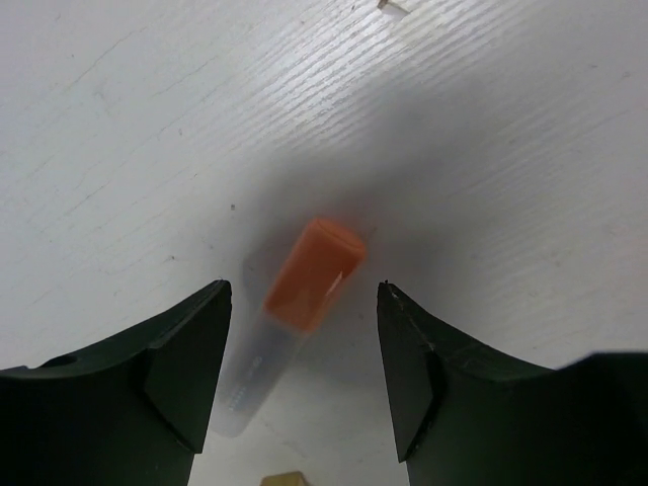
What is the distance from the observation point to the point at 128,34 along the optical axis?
0.467 feet

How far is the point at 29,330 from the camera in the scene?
20.0 centimetres

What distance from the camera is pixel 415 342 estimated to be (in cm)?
8.9

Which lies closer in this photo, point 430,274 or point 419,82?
point 419,82

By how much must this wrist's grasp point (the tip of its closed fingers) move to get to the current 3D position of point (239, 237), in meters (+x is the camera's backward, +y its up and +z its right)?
(-0.014, 0.021, -0.026)

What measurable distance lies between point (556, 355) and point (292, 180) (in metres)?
0.128

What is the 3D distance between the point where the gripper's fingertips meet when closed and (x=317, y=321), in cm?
1.5

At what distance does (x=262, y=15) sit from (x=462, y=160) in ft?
0.278

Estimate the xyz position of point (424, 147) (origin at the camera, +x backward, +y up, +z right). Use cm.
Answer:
(-14.0, 3.5, 3.8)

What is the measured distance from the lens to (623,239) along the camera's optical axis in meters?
0.140

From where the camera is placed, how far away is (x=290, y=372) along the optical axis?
18.4 cm

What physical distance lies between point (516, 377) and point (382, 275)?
98 mm

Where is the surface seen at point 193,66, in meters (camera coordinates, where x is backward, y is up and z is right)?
(-0.143, 0.065, -0.044)

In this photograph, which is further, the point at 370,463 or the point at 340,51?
the point at 370,463

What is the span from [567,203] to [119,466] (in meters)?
0.152

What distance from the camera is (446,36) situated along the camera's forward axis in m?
0.127

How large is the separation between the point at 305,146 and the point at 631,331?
144 mm

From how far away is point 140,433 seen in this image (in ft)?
0.250

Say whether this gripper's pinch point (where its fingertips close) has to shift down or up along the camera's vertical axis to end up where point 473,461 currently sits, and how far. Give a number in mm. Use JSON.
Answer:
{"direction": "down", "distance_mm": 17}

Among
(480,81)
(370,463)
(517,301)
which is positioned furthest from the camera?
(370,463)

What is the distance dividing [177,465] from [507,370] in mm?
79

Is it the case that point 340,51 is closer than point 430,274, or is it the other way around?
point 340,51

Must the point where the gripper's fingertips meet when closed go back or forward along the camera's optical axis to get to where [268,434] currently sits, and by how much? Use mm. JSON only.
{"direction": "forward", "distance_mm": 50}

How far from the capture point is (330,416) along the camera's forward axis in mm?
189

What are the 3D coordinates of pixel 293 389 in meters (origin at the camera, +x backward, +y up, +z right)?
(-0.187, -0.067, -0.011)

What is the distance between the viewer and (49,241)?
7.06 inches

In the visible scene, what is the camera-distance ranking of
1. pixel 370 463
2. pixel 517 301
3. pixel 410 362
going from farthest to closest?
pixel 370 463, pixel 517 301, pixel 410 362
